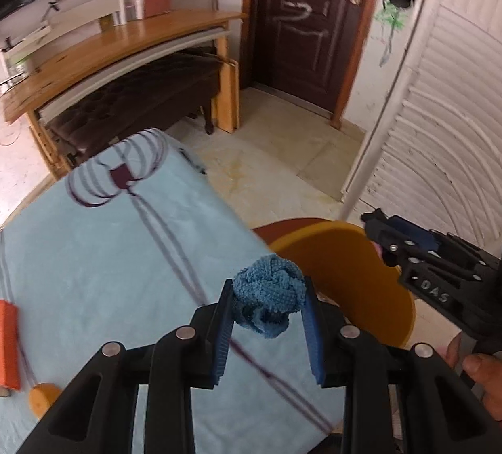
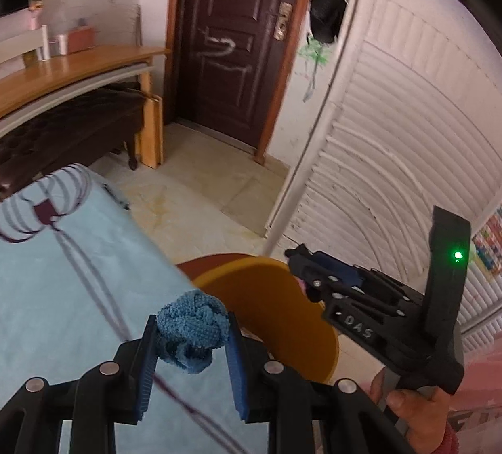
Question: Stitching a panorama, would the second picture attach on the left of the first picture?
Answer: no

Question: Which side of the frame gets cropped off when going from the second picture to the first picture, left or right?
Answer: right

